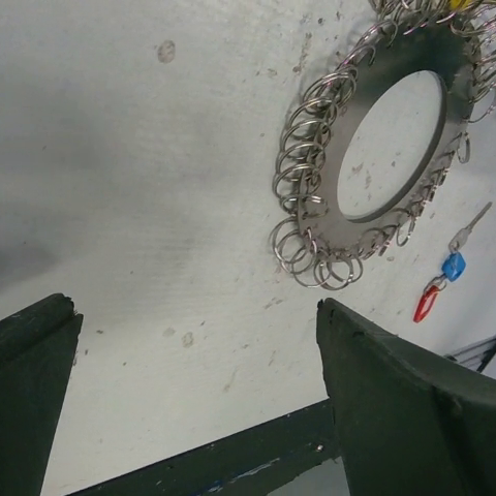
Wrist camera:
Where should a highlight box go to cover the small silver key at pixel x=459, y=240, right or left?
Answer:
right
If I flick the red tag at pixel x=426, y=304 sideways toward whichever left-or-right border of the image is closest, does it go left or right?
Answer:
right
